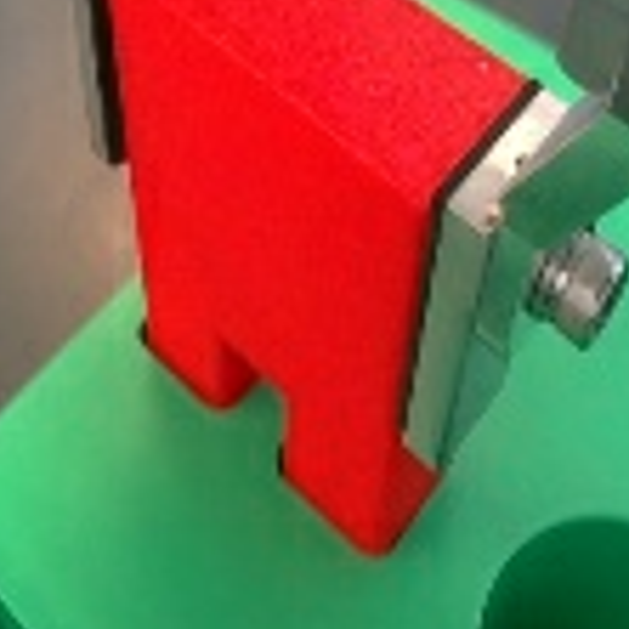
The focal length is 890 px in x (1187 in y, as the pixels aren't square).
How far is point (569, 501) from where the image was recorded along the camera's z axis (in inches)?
6.84

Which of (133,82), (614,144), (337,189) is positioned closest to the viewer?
(614,144)

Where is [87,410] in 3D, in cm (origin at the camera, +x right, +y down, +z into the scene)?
(-4.8, 1.5, 18.2)

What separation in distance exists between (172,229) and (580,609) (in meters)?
0.104

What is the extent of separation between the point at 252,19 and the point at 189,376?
6.9 centimetres

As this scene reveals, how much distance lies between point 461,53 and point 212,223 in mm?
46

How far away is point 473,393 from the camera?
0.440 feet

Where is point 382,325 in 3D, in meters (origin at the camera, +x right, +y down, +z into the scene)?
(0.010, 0.001, 0.131)

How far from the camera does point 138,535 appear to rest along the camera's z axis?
16.7cm

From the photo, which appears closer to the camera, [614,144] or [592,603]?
[614,144]

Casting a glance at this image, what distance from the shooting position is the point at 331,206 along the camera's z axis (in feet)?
0.418

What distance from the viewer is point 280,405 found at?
18.4 centimetres

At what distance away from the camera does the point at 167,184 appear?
0.508 feet

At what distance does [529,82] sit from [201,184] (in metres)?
0.053

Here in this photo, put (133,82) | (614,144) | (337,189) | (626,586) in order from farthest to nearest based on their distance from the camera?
(626,586)
(133,82)
(337,189)
(614,144)

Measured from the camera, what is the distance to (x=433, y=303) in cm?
12.5

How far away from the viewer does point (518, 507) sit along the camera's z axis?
173 mm

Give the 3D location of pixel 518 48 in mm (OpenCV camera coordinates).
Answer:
(54, -53, 247)

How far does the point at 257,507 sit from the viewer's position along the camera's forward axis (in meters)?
0.171

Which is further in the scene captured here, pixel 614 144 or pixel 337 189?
pixel 337 189

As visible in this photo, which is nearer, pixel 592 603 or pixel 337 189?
pixel 337 189

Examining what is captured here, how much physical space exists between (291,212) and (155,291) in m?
0.051

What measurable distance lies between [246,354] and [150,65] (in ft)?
0.141
